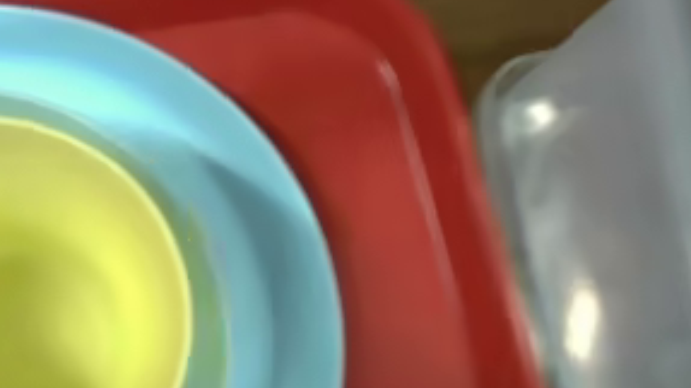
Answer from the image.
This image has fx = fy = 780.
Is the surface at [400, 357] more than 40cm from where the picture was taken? no
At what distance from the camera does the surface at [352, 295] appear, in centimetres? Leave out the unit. 24.5
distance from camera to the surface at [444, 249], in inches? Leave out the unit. 10.1
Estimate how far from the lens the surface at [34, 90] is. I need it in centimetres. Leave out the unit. 21.7
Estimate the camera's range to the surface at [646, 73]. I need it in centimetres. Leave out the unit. 17.8
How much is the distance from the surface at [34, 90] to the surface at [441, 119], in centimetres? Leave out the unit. 12.2
